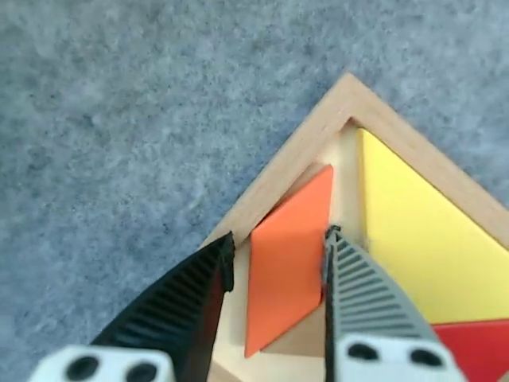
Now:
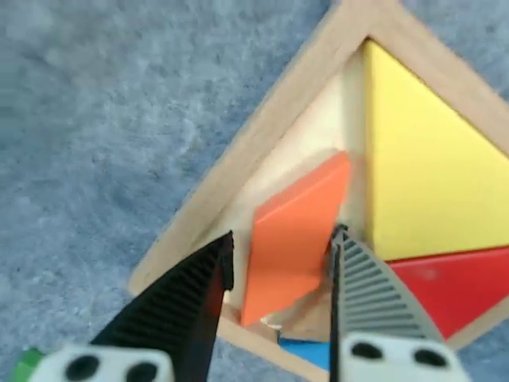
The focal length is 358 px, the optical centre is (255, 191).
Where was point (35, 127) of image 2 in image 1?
[68, 179]
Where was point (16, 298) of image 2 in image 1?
[16, 343]
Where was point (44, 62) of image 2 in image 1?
[86, 127]
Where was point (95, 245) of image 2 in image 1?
[99, 292]
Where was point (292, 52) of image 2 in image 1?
[287, 128]
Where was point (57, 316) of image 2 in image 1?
hidden
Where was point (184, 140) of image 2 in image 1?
[193, 197]
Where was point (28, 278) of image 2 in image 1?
[31, 325]
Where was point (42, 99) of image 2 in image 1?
[79, 156]
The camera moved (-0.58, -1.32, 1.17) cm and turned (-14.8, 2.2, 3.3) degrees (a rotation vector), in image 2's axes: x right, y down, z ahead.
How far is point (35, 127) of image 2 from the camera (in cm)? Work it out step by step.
In image 1: (68, 179)
Lens distortion: small
Corrected for the turn = (68, 179) rotated by (14.8, -2.2, -3.3) degrees = (39, 94)
Shift in y = 94 - 127 = -33 px
Pixels from centre = 94 - 191 = -97 px
Depth = (focal length * move down - pixels from centre * move ahead) / shift = (358 * (-1.32) - (-97) * 1.17) / (-33) = (-472.56 - (-113.49)) / (-33) = -359.07 / (-33) = 10.9 cm
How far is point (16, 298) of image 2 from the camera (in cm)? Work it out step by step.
In image 1: (16, 343)
Lens distortion: small
Corrected for the turn = (16, 343) rotated by (14.8, -2.2, -3.3) degrees = (21, 258)
Shift in y = 258 - 298 = -40 px
Pixels from centre = 258 - 191 = 67 px
Depth = (focal length * move down - pixels from centre * move ahead) / shift = (358 * (-1.32) - 67 * 1.17) / (-40) = (-472.56 - 78.39) / (-40) = -550.95 / (-40) = 13.8 cm
